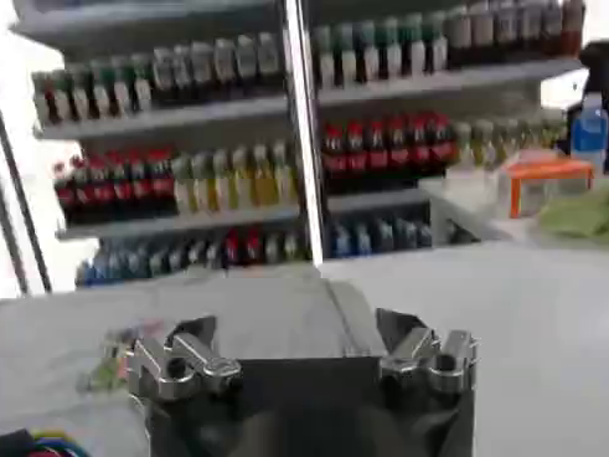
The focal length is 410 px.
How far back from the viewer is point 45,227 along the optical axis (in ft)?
7.096

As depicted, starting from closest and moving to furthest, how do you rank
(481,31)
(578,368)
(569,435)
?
(569,435)
(578,368)
(481,31)

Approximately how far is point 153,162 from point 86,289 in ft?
2.697

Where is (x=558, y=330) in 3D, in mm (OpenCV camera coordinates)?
(239, 96, 393)

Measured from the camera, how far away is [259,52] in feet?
3.999

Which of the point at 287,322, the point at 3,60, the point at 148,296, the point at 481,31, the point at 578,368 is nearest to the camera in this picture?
the point at 578,368

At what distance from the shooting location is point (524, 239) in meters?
0.581

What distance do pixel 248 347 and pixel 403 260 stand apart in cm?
24.8

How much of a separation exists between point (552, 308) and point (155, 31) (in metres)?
1.300

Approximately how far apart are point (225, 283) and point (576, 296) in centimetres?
39.9

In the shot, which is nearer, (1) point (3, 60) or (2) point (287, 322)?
(2) point (287, 322)

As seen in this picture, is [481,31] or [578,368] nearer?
[578,368]

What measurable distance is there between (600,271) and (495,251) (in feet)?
0.375

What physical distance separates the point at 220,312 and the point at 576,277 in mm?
408

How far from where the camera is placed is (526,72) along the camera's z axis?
123.5 centimetres

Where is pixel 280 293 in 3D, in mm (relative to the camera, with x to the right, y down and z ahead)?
(-29, 78, 492)

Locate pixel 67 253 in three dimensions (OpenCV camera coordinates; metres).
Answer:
(-1.302, 0.139, 2.188)

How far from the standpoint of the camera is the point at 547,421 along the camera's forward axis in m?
0.299

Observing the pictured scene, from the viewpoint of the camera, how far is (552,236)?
578 mm

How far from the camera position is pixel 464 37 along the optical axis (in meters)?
1.251

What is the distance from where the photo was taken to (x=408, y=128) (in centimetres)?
129.1

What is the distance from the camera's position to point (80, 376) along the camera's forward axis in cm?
37.8

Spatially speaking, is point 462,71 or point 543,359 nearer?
point 543,359
